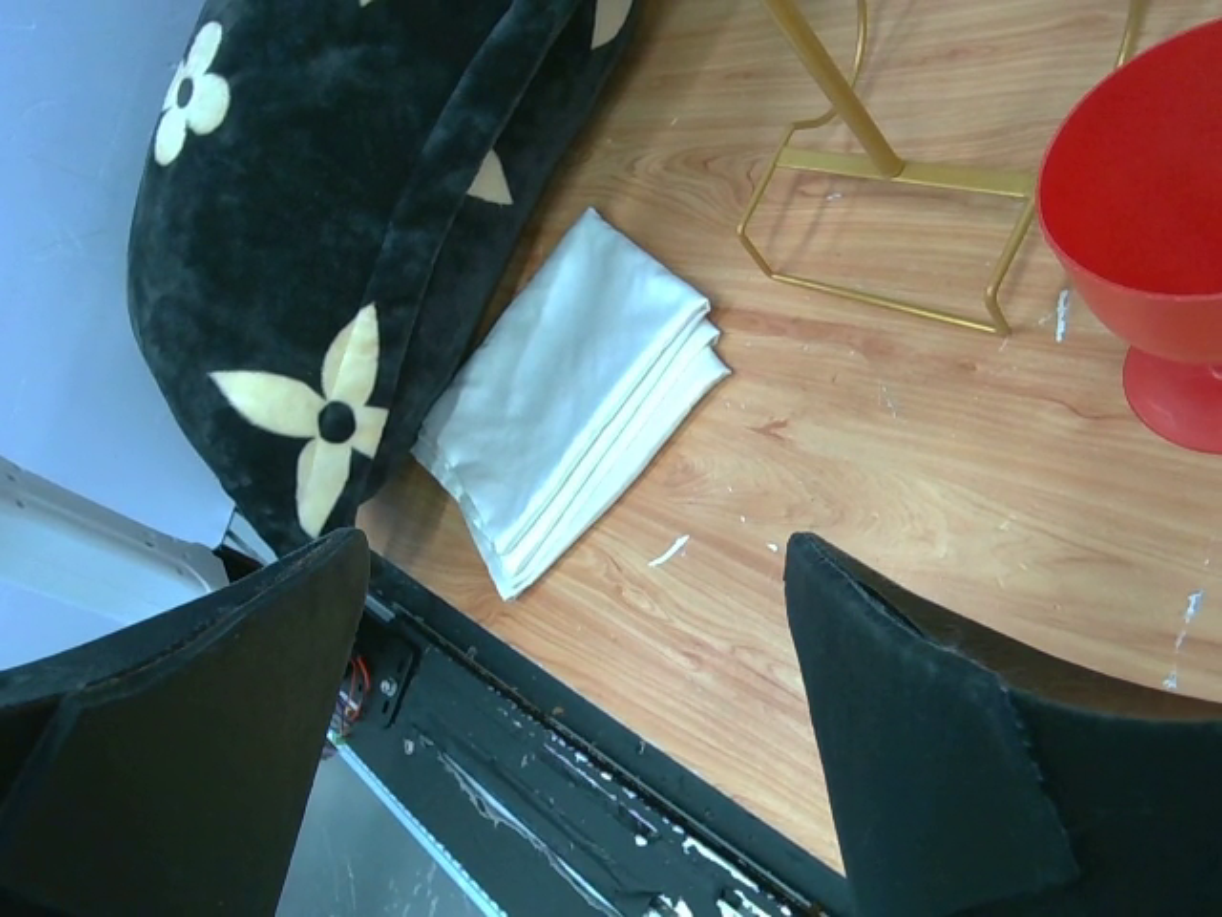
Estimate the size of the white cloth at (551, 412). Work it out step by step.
True span ~ 23.2 cm
Endpoints: (464, 512), (671, 275)
Span in pixels = sqrt((671 - 464)**2 + (512 - 275)**2) = 315 px
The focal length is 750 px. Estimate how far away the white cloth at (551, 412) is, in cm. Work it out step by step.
Depth = focal length * true span / span in pixels = 750 * 23.2 / 315 = 55.2 cm
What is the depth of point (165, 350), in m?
0.545
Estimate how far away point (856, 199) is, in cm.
44.4
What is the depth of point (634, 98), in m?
0.593
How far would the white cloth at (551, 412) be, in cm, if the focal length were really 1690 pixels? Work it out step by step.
Depth = focal length * true span / span in pixels = 1690 * 23.2 / 315 = 124.5 cm
